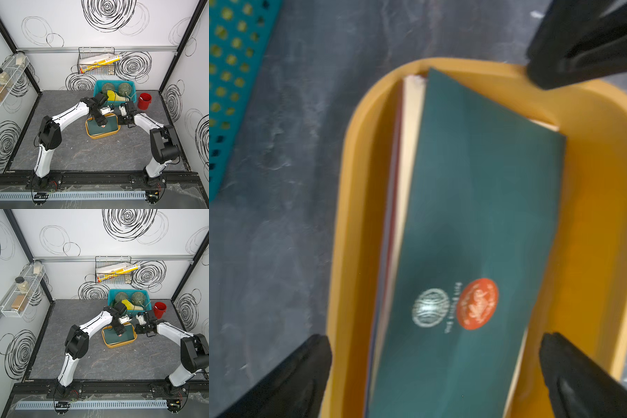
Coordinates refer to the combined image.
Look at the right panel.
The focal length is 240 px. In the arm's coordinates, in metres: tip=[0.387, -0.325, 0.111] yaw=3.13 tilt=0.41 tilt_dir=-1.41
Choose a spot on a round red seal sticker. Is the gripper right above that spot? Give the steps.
Round red seal sticker: at (477, 304)
Where the gripper would land: (438, 307)
Gap right in the picture ≈ 0.021 m
Gap up in the picture ≈ -0.004 m
Picture right, in the arm's axes = (cos(yaw), sin(yaw)) = (cos(3.13), sin(3.13)) = (-1.000, 0.012)
Picture up, in the arm's axes = (-sin(yaw), cos(yaw)) = (-0.012, -1.000)
Move = gap right × picture right + gap up × picture up = 0.021 × (-1.000, 0.012) + (-0.004) × (-0.012, -1.000) = (-0.021, 0.004) m
Target = tip + move = (0.387, -0.325) + (-0.021, 0.004) = (0.366, -0.321) m
Distance to move = √((-0.021)² + 0.004²) = 0.021 m
Lined up (within 0.02 m)? 0.021 ≥ 0.02, so no
